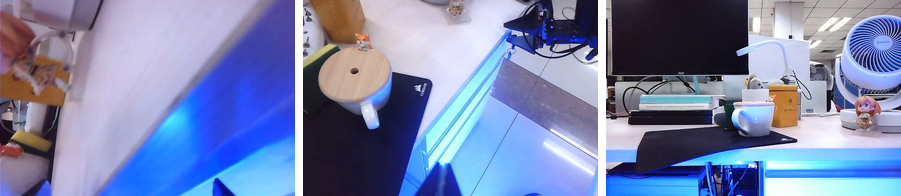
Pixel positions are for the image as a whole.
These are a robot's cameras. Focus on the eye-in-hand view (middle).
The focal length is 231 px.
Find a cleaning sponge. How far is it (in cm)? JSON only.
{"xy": [313, 79], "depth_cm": 37.3}
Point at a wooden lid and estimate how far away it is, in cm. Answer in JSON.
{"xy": [354, 73], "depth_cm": 36.4}
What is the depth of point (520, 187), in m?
1.052
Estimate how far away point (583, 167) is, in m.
1.133
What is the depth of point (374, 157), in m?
0.367
